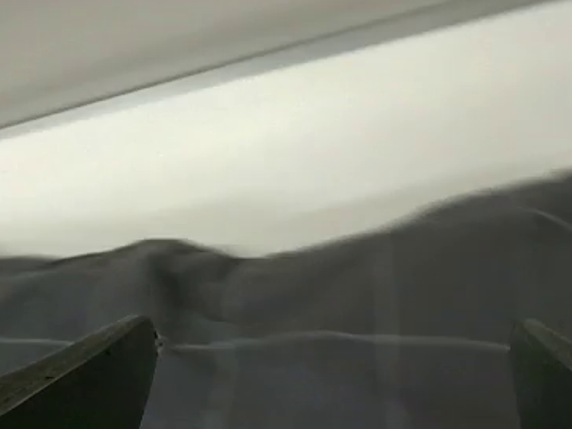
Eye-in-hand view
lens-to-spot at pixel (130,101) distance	62cm
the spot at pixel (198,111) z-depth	60cm
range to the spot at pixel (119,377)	13cm
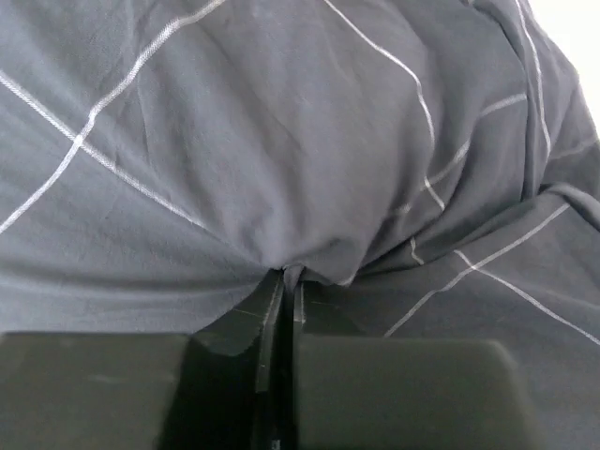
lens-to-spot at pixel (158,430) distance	3cm
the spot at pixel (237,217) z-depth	13cm
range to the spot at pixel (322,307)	9cm
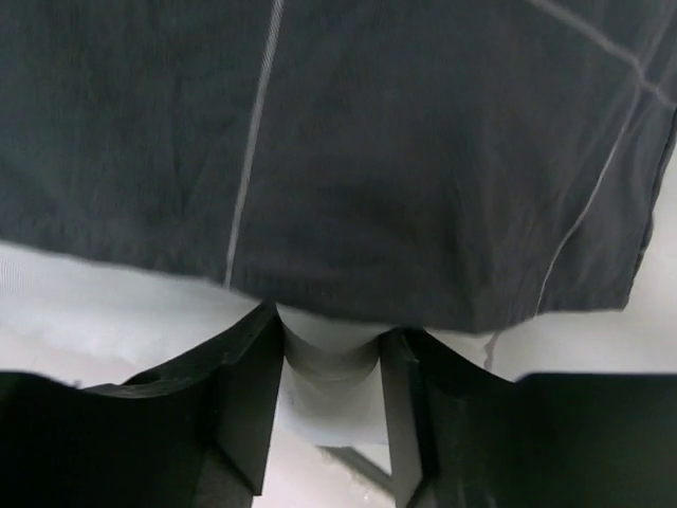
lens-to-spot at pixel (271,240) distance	11cm
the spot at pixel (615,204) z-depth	18cm
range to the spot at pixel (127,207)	11cm
